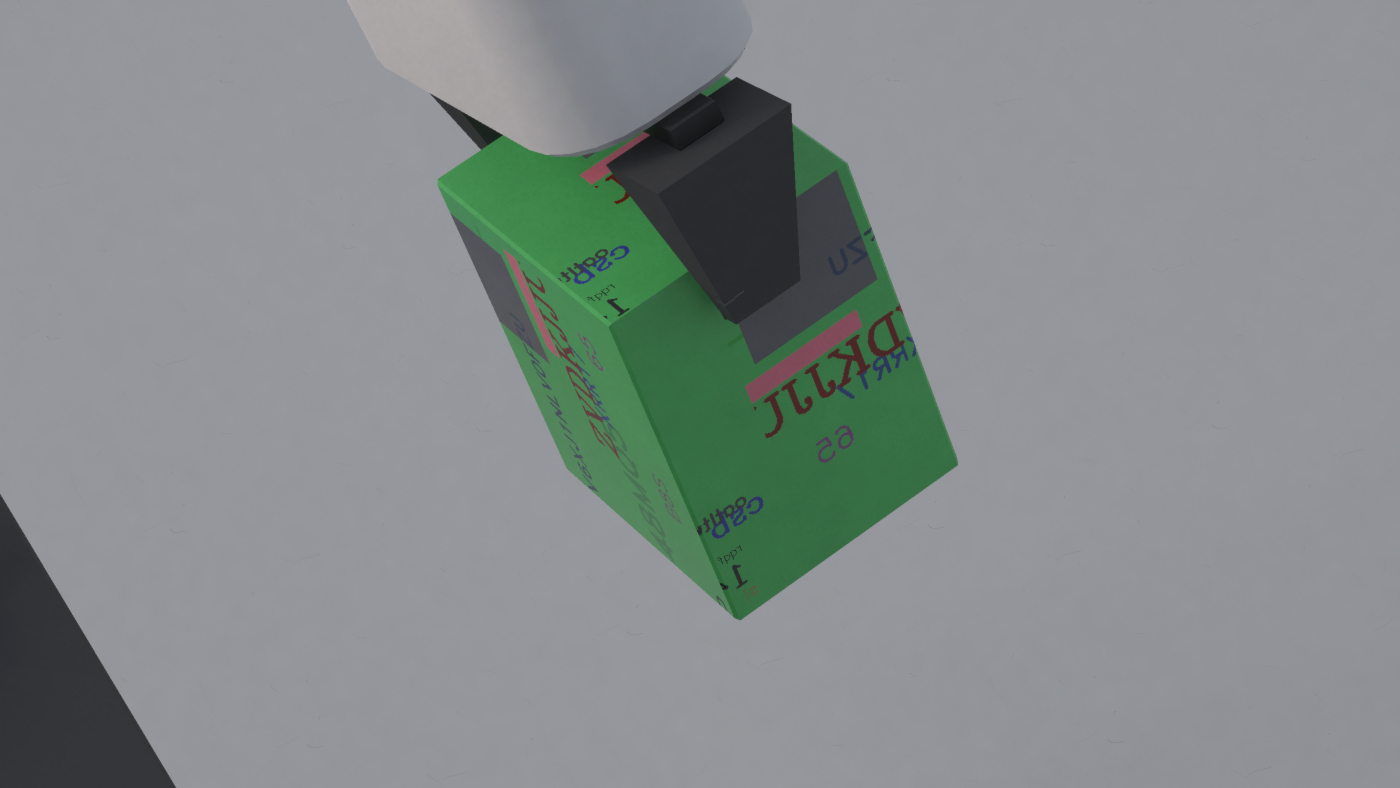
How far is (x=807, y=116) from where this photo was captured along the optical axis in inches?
122.64

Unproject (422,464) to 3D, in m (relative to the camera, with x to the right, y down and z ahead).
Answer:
(-0.185, 0.047, 2.815)

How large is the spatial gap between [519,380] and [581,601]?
0.735ft

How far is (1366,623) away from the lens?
270.9 cm

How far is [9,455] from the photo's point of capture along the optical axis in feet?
9.240

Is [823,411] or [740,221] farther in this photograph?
[823,411]

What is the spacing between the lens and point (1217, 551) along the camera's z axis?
108.63 inches

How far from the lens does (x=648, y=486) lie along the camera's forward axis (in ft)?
3.191

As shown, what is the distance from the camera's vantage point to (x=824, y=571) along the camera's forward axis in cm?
274.0

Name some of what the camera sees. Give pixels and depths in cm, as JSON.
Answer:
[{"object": "box", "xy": [696, 387], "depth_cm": 93.8}]

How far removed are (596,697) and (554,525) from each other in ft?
0.534

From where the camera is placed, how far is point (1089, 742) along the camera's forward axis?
262.4cm

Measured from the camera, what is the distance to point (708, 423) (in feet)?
3.099

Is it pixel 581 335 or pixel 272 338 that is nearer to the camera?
pixel 581 335

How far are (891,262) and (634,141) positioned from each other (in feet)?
6.658

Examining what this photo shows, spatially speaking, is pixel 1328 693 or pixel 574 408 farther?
pixel 1328 693

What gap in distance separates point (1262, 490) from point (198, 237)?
0.773 m

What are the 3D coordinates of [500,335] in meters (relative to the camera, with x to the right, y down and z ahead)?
(-0.138, -0.040, 2.918)
